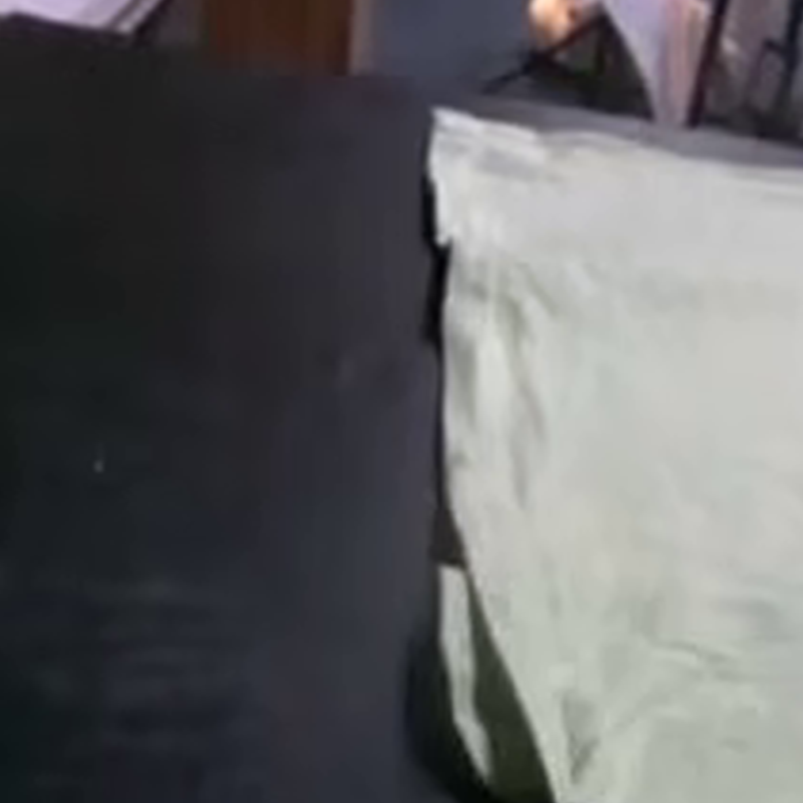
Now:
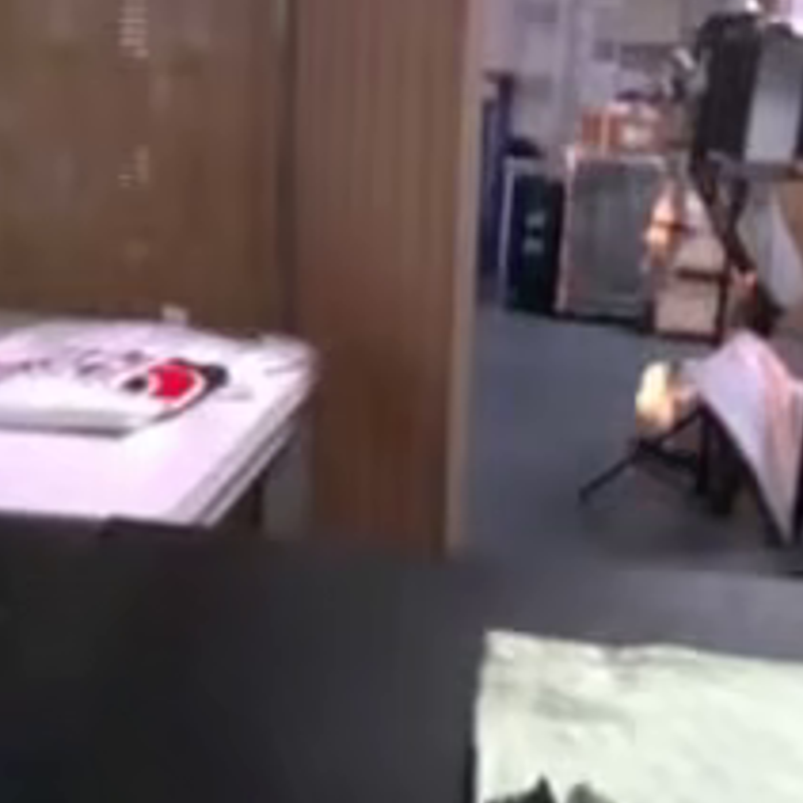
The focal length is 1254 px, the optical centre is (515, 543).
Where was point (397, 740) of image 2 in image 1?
[333, 226]
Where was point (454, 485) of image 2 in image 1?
[354, 45]
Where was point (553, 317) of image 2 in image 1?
out of view
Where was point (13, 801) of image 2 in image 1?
out of view
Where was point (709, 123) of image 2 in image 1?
out of view
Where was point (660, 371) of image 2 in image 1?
out of view
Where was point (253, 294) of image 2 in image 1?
out of view
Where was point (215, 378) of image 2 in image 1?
out of view
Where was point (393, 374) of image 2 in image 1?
out of view
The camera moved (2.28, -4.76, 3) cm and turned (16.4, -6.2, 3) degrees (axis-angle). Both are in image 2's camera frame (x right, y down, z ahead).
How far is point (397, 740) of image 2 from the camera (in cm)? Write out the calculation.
In image 1: (333, 226)
Lens distortion: small
Corrected for the turn = (333, 226) rotated by (-16.4, 6.2, -3) degrees = (468, 599)
Shift in y = 599 - 740 = -141 px
Pixels from centre = 599 - 543 = 56 px
Depth = (focal length × move down - pixels from centre × move ahead) / shift = (1254 × (-4.76) - 56 × 3) / (-141) = (-5969.04 - 168) / (-141) = -6137.04 / (-141) = 43.5 cm
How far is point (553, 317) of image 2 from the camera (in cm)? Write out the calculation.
In image 1: out of view, so can't triangulate
Depth ≈ 632.9 cm
